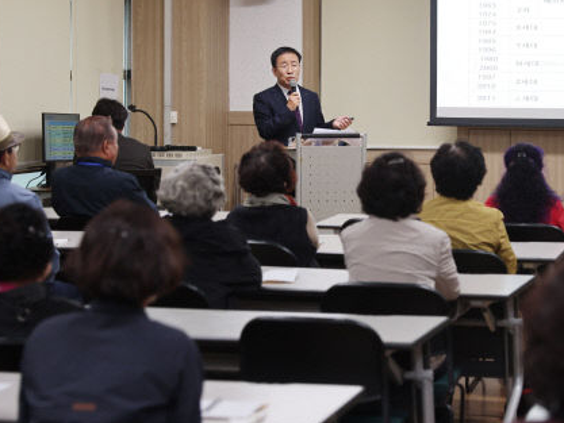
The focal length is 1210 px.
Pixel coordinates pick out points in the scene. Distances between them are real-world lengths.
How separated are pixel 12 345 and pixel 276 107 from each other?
208 inches

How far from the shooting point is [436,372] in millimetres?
4009

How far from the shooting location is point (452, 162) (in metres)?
4.78

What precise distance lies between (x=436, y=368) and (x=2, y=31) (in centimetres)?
548

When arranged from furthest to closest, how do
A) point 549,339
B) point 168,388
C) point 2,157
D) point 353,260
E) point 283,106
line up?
1. point 283,106
2. point 2,157
3. point 353,260
4. point 168,388
5. point 549,339

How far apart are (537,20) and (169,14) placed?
291 centimetres

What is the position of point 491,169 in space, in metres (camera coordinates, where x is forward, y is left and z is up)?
(9.42, -1.65, 0.33)

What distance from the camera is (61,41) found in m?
9.17

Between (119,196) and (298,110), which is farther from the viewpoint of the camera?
(298,110)

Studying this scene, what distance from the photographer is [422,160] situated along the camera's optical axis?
9.52 meters

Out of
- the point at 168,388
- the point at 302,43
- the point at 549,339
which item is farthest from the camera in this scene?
the point at 302,43

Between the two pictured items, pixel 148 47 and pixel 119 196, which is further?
pixel 148 47

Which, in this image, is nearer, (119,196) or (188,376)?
(188,376)

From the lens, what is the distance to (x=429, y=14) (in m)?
9.51

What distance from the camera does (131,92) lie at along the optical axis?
32.5 feet

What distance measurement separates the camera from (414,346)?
320 centimetres

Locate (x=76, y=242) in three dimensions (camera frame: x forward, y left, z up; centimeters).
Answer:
(519, 87, -13)

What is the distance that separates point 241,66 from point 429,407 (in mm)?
6756

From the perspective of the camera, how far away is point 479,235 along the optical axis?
4769 millimetres

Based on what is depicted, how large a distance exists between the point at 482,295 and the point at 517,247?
4.78 feet

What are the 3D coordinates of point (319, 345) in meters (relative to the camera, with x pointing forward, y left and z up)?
(3.13, -0.10, -0.35)

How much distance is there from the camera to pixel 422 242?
398 cm

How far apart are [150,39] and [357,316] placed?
259 inches
